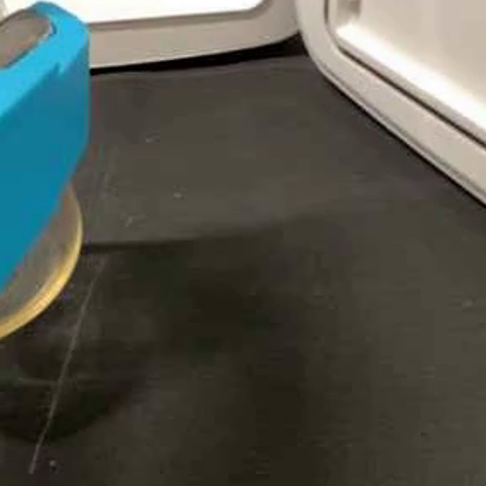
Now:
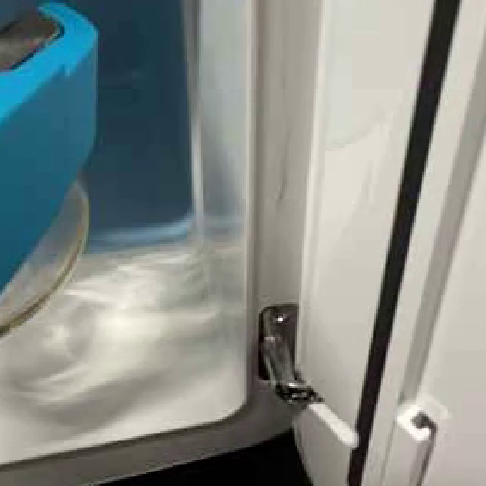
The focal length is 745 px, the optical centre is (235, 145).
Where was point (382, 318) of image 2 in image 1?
out of view
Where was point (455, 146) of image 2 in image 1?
out of view
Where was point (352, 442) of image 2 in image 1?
out of view
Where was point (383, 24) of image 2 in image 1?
out of view
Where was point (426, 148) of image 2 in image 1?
out of view
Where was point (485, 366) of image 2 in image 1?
out of view
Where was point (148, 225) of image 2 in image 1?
out of view
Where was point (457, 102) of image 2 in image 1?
out of view
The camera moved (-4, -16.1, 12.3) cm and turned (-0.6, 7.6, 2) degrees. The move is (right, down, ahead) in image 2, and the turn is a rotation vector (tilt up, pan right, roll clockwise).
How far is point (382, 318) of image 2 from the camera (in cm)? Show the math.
Match in image 1: out of view, so can't triangulate
Depth by eye ≈ 17.4 cm
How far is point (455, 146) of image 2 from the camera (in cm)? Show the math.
Match in image 1: out of view, so can't triangulate
Depth by eye ≈ 13.4 cm
